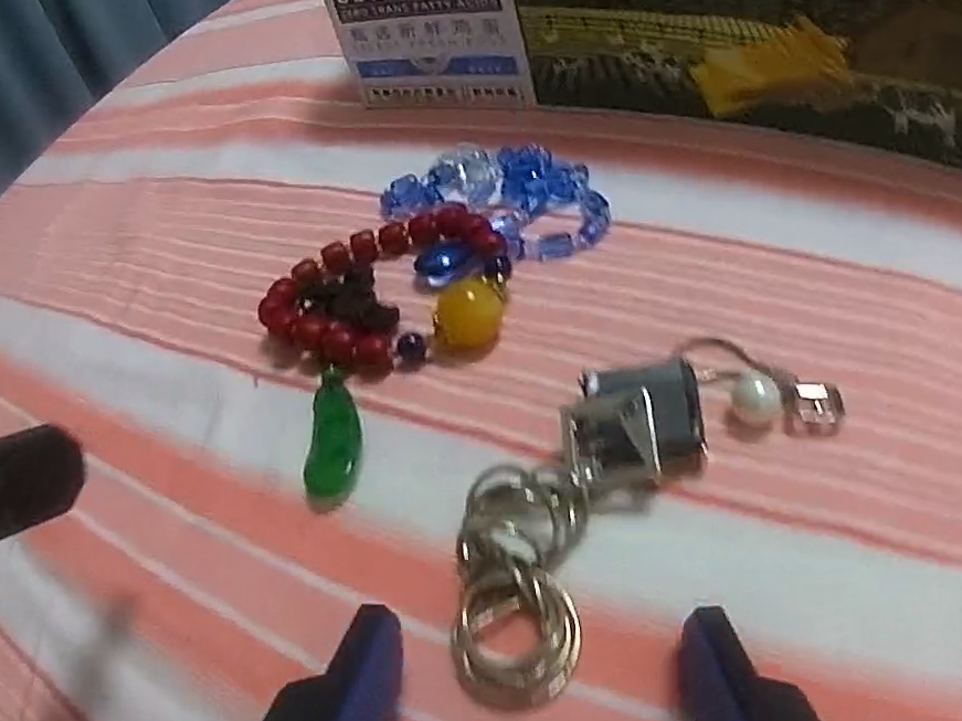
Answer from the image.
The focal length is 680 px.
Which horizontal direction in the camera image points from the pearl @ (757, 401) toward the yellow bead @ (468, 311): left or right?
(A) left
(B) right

(A) left

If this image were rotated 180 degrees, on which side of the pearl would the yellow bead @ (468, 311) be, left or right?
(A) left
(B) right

(B) right

